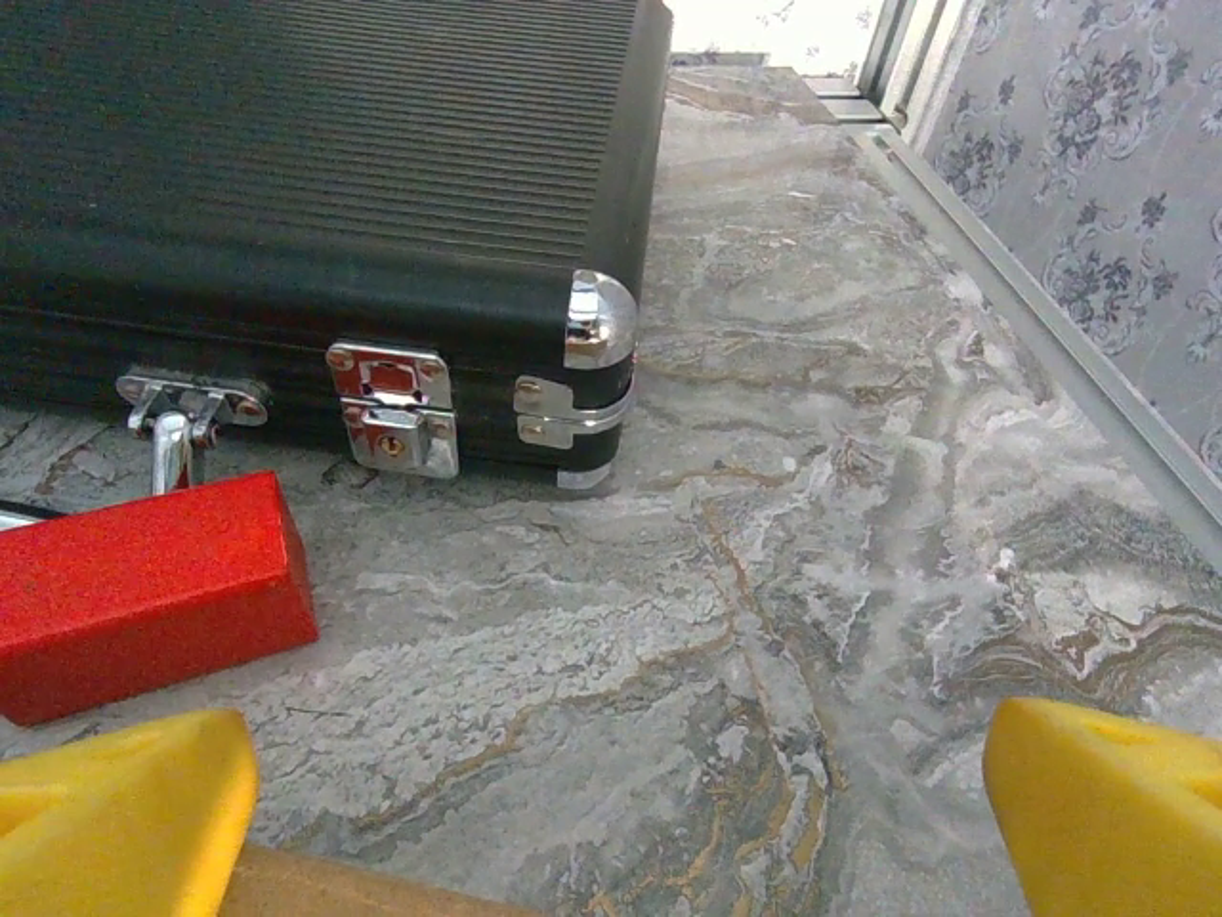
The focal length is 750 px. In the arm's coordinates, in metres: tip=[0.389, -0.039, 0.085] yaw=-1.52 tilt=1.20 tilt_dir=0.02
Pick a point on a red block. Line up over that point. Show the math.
Red block: at (138, 597)
Spot straight below the gripper: (595, 885)
Error right in the image ≈ -0.090 m
Error up in the image ≈ 0.041 m
Image right, in the arm's axes = (cos(yaw), sin(yaw)) = (cos(-1.52), sin(-1.52)) = (0.051, -0.999)
Image up, in the arm's axes = (-sin(yaw), cos(yaw)) = (0.999, 0.051)
Move = error right × image right + error up × image up = -0.090 × (0.051, -0.999) + 0.041 × (0.999, 0.051) = (0.036, 0.092) m
Goal = tip + move = (0.389, -0.039) + (0.036, 0.092) = (0.425, 0.053) m
Distance to move = √(0.036² + 0.092²) = 0.099 m
Lined up before moving (within 0.02 m)? 0.099 ≥ 0.02, so no
